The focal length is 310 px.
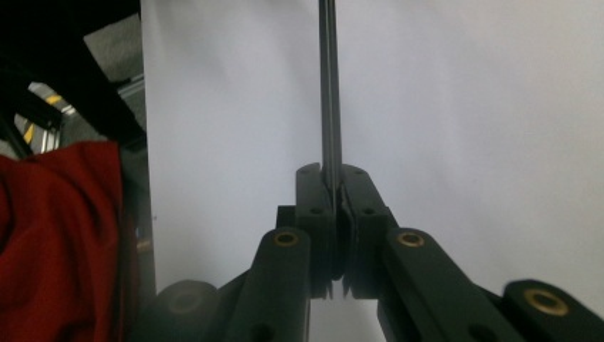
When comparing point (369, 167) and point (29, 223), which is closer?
point (369, 167)

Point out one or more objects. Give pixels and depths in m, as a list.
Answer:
- rod (328, 86): 0.137 m

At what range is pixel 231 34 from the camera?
0.255 meters

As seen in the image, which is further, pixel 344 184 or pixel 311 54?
pixel 311 54

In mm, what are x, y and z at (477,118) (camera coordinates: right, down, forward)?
(98, -29, 172)

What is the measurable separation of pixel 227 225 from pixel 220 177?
0.109 ft

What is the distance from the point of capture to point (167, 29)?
0.280m

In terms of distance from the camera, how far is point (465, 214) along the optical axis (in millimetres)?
151

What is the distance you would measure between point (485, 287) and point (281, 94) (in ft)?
0.526

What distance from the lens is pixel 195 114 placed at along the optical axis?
22.4 cm

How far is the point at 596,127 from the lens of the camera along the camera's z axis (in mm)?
155

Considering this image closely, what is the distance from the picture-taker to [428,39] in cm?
20.5

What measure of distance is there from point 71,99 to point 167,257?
14.03 inches

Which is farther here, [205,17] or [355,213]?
[205,17]

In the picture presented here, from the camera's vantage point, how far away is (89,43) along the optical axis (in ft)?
4.724

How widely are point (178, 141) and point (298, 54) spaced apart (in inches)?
4.18

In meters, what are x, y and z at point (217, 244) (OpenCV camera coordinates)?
(-0.048, 0.042, 0.176)

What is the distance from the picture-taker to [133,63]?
4.230 feet
